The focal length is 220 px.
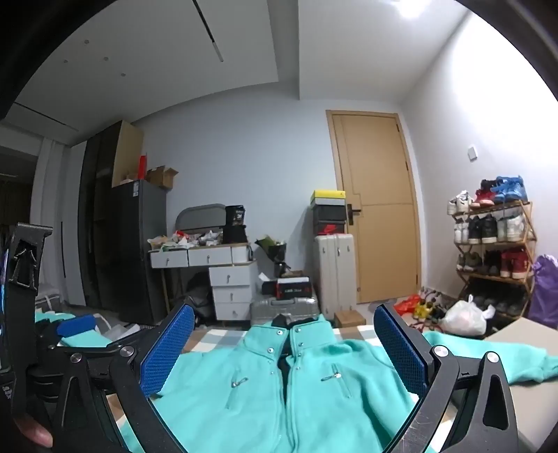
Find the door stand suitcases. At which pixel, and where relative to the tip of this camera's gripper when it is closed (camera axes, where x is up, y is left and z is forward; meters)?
(334, 272), offset (-0.177, -0.328, 1.261)

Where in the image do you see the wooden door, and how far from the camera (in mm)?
[377,208], 1854 mm

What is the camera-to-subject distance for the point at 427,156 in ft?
5.184

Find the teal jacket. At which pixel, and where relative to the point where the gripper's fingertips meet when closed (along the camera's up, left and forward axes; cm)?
[296, 390], offset (-22.5, -2.0, 18.0)

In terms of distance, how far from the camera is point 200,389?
30.0 centimetres

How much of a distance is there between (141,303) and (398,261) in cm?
237.7

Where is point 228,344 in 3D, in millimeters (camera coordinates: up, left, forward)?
(-282, 151, 519)

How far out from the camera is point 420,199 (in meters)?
1.816

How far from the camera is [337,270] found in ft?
4.560

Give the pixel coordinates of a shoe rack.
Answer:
(495, 251)

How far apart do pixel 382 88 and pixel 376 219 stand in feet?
4.393

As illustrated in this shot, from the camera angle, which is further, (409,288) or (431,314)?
(409,288)

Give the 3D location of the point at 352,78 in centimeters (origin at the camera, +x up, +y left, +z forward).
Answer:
(145.0, -60.4, 146.7)

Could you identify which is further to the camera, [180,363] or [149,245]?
[149,245]

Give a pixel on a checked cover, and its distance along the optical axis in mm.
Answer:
(223,336), 571 mm

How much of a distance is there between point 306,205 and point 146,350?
6.031ft

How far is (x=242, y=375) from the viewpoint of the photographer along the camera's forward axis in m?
0.354

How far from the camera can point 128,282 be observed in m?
1.498

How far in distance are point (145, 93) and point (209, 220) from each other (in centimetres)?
153.0

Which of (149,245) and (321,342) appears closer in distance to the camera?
(321,342)

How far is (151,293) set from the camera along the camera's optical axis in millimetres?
1515

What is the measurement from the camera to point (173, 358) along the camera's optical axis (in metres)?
0.081
